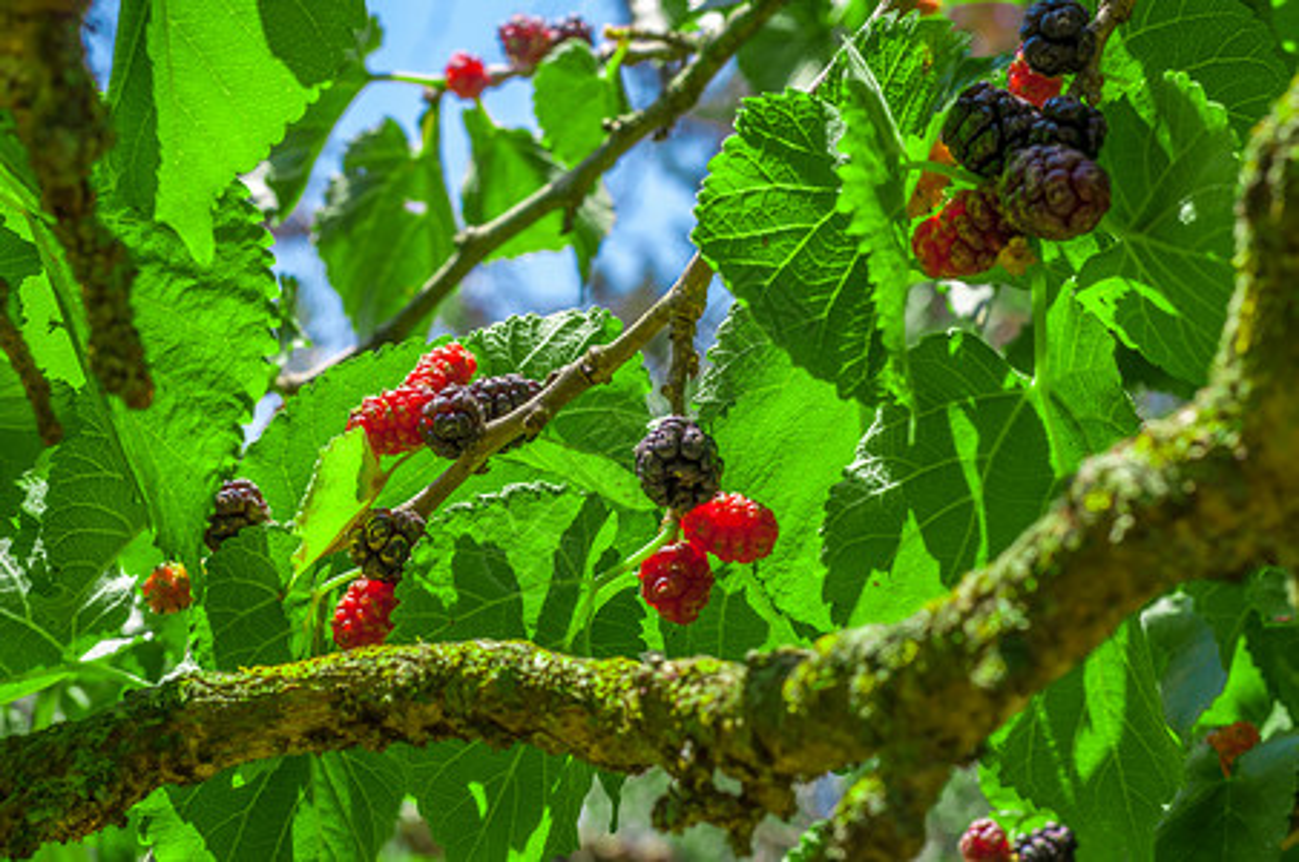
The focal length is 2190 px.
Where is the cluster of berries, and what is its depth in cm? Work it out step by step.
Pixel: (702, 521)
Edges: (685, 418), (696, 619)
Span in the image = sqrt((696 - 685)^2 + (619 - 418)^2) = 201 px
True span ≈ 3.9 cm
Depth = focal length * true span / span in the image = 2190 * 3.9 / 201 = 42.5 cm
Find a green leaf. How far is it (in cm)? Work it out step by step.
Pixel: (196, 363)
Edges: (173, 558), (234, 188)
Span in the image = sqrt((234 - 173)^2 + (558 - 188)^2) = 375 px
True span ≈ 7.3 cm
Depth = focal length * true span / span in the image = 2190 * 7.3 / 375 = 42.6 cm
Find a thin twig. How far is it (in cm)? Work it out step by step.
Pixel: (567, 386)
Edges: (415, 510), (711, 271)
Span in the image = sqrt((711 - 415)^2 + (510 - 271)^2) = 380 px
True span ≈ 7.8 cm
Depth = focal length * true span / span in the image = 2190 * 7.8 / 380 = 45.0 cm
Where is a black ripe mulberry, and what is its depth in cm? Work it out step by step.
Pixel: (1053, 191)
Edges: (998, 188), (1107, 196)
Span in the image = sqrt((1107 - 998)^2 + (196 - 188)^2) = 109 px
True span ≈ 1.9 cm
Depth = focal length * true span / span in the image = 2190 * 1.9 / 109 = 38.2 cm
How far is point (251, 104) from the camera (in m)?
0.432
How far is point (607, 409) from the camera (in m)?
0.473
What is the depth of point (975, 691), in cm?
29.4
